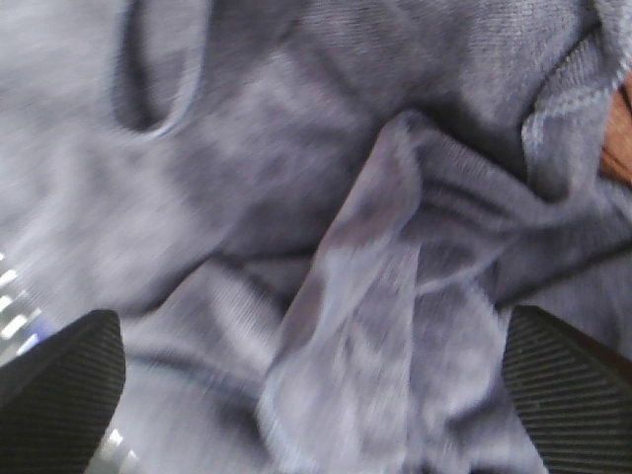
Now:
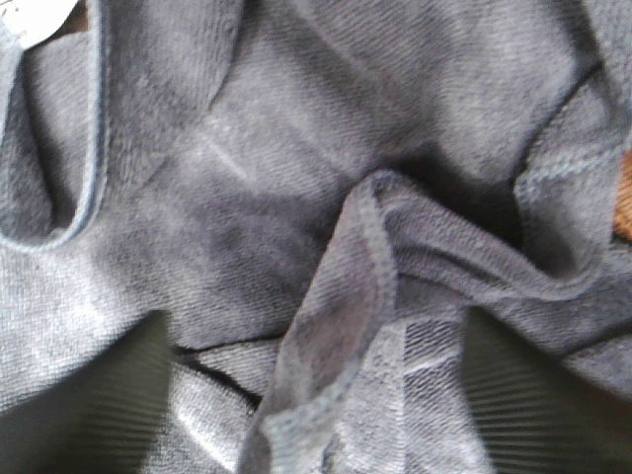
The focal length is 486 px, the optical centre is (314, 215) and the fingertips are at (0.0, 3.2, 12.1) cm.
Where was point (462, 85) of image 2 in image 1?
[485, 39]
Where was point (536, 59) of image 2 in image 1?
[547, 15]
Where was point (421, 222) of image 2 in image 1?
[440, 158]
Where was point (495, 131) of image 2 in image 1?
[510, 78]
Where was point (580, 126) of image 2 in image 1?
[578, 73]
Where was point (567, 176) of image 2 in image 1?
[566, 115]
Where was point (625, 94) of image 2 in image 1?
[614, 41]
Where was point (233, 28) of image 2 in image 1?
out of view
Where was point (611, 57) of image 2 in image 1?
[604, 9]
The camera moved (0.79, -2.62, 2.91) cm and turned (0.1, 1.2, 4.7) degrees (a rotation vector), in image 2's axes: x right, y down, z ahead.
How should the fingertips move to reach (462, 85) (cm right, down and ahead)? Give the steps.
Match in image 1: (485, 39)
Lens distortion: small
Corrected for the turn = (485, 39) rotated by (-0.1, -1.2, -4.7) degrees = (459, 28)
Disparity in y = 28 - 85 = -57 px
Pixels from centre = 28 - 215 = -187 px
Depth = (focal length × move down - pixels from centre × move ahead) / disparity = (486 × (-2.62) - (-187) × 2.91) / (-57) = (-1273.32 - (-544.17)) / (-57) = -729.15 / (-57) = 12.8 cm
Right of the camera = (x - centre x) × depth / focal length = (462 - 314) × 12.8 / 486 = 3.9 cm
Down from the camera = (y - centre y) × depth / focal length = (85 - 215) × 12.8 / 486 = -3.4 cm
From the fingertips = (right, down, depth) - fingertips = (3.9, -3.4, 12.8) - (0.0, 3.2, 12.1) = (3.9, -6.6, 0.7) cm
If I closed now, would that point be between the fingertips? no
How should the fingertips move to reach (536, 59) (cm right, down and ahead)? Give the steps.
Match in image 1: (547, 15)
Lens distortion: small
Corrected for the turn = (547, 15) rotated by (-0.1, -1.2, -4.7) degrees = (518, 0)
Disparity in y = 0 - 59 = -59 px
Pixels from centre = 0 - 215 = -215 px
Depth = (focal length × move down - pixels from centre × move ahead) / disparity = (486 × (-2.62) - (-215) × 2.91) / (-59) = (-1273.32 - (-625.65)) / (-59) = -647.67 / (-59) = 11.0 cm
Right of the camera = (x - centre x) × depth / focal length = (536 - 314) × 11.0 / 486 = 5.0 cm
Down from the camera = (y - centre y) × depth / focal length = (59 - 215) × 11.0 / 486 = -3.5 cm
From the fingertips = (right, down, depth) - fingertips = (5.0, -3.5, 11.0) - (0.0, 3.2, 12.1) = (5.0, -6.7, -1.1) cm
If I closed now, would that point be between the fingertips? no
